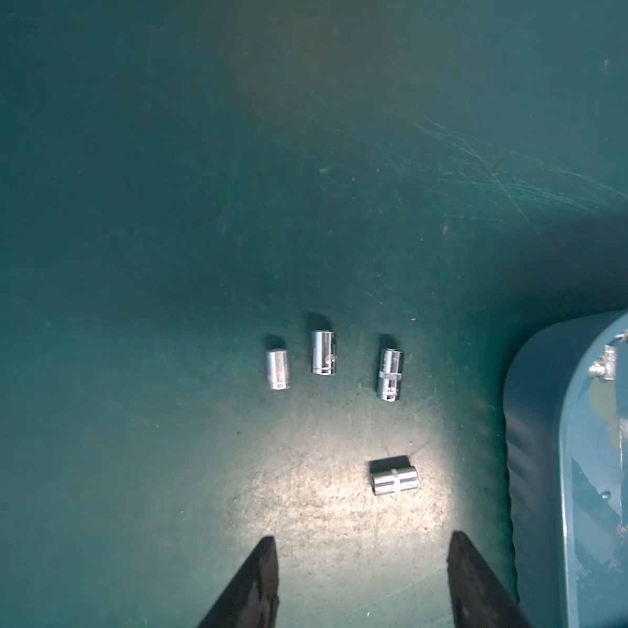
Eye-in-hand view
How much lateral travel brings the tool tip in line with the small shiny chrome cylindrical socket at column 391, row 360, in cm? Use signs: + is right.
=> +1.4
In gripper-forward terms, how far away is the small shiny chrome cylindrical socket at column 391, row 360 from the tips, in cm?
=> 9.4
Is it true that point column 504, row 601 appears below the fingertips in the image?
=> yes
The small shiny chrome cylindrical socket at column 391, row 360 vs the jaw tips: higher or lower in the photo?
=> higher
